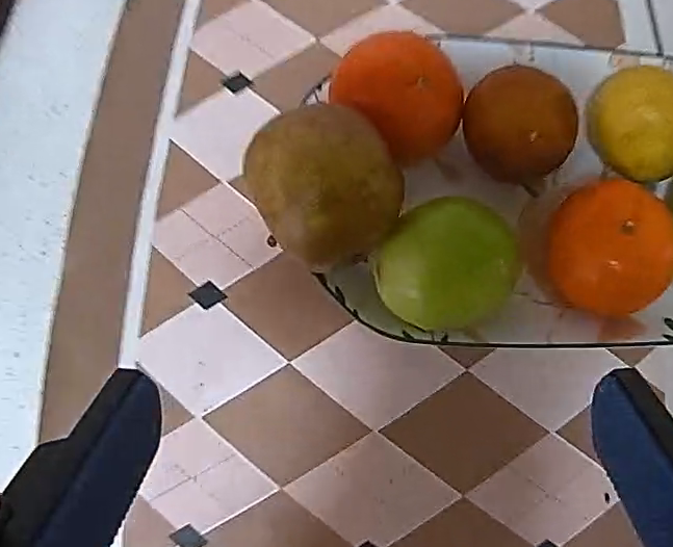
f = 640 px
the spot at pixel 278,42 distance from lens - 13.7 inches.
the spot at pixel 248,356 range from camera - 11.9 inches.
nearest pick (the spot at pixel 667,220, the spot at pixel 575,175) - The spot at pixel 667,220.
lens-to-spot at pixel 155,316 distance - 12.2 inches.
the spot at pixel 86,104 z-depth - 13.5 inches.
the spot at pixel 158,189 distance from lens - 12.9 inches.
